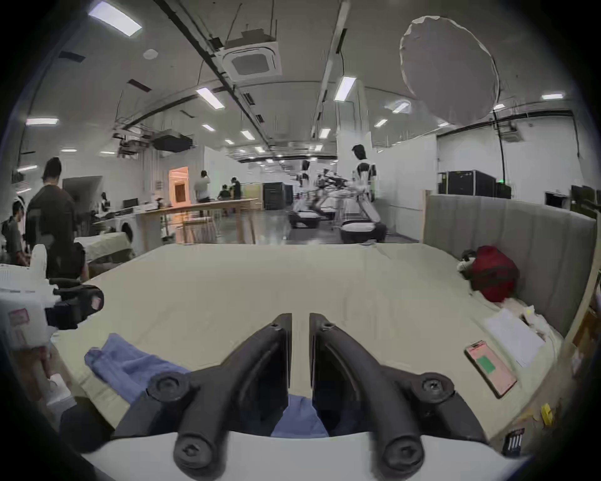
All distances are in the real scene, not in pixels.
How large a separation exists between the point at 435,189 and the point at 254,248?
259.4 centimetres

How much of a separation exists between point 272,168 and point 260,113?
2.71 m

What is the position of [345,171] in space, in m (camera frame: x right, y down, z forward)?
(1.505, -2.326, 5.521)

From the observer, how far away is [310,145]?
7.79m

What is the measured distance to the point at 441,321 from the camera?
344 millimetres

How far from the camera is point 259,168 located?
7.75 m

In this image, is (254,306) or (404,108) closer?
(254,306)

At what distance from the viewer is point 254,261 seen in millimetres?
858

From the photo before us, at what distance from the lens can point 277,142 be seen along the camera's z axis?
25.929ft

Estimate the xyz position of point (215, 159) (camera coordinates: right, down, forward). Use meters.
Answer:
(-3.692, -3.516, 6.645)

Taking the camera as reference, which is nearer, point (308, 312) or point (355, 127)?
point (308, 312)

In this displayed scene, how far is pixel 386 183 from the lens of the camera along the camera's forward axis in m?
3.28

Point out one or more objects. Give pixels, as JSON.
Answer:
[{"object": "red bag", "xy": [493, 277]}, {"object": "grey padded board", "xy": [519, 233]}, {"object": "phone", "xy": [489, 371]}, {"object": "shirt", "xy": [131, 361]}]

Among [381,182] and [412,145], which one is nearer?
[412,145]

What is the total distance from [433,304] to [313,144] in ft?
28.80

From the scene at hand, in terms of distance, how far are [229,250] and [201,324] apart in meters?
0.69

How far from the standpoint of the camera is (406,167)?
8.499ft

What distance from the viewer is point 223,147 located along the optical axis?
7.57m
